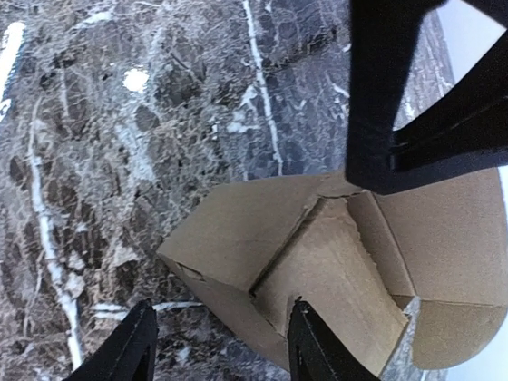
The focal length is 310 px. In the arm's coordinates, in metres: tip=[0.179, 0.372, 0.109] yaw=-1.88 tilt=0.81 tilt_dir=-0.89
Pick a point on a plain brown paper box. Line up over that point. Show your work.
Plain brown paper box: at (249, 253)
Spot straight below the gripper: (144, 278)
Error right in the picture ≈ 0.018 m
Error up in the picture ≈ 0.022 m
Picture right, in the arm's axes = (cos(yaw), sin(yaw)) = (cos(-1.88), sin(-1.88)) = (-0.304, -0.953)
Picture up, in the arm's axes = (-sin(yaw), cos(yaw)) = (0.953, -0.304)
Move = error right × picture right + error up × picture up = 0.018 × (-0.304, -0.953) + 0.022 × (0.953, -0.304) = (0.015, -0.024) m
Goal = tip + move = (0.179, 0.372) + (0.015, -0.024) = (0.194, 0.348) m
Distance to move = √(0.015² + (-0.024)²) = 0.028 m
Lined up before moving (within 0.02 m)? 0.028 ≥ 0.02, so no
